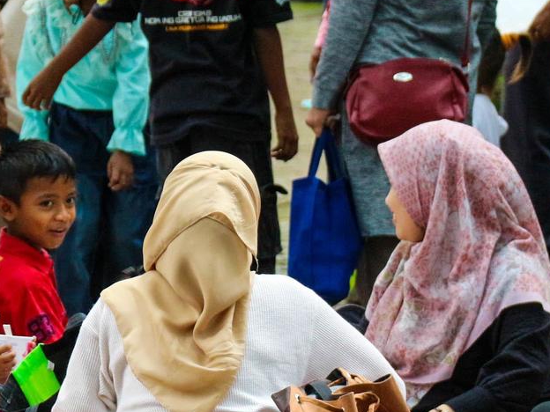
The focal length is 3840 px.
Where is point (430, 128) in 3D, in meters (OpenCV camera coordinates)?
(0.47, -0.23, 11.69)

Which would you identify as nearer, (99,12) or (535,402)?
(535,402)

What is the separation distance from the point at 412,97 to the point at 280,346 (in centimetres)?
417

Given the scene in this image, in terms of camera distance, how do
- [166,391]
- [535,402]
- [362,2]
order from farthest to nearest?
[362,2], [535,402], [166,391]

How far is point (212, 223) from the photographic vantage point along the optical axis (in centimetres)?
901

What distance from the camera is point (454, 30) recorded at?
13628 mm

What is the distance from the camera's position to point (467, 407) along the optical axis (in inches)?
440

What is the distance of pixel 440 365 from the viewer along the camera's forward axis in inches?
453

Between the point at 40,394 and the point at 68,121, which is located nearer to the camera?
the point at 40,394

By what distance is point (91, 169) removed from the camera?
1546 cm

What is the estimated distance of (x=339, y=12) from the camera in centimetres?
1344

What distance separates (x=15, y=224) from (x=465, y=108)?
1761 millimetres

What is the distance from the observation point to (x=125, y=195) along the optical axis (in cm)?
1537

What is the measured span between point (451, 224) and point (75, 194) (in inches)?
102

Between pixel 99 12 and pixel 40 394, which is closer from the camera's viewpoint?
pixel 40 394

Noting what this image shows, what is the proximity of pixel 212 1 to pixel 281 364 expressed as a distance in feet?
15.1

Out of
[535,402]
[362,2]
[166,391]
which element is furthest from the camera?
[362,2]

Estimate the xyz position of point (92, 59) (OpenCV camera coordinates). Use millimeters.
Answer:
(-724, -584, 15268)

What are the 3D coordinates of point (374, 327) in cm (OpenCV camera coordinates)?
(31, 38, 1203)

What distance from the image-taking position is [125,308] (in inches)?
362

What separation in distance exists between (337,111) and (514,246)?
7.54 feet

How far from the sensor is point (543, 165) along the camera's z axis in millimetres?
16588

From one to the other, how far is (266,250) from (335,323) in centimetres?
489
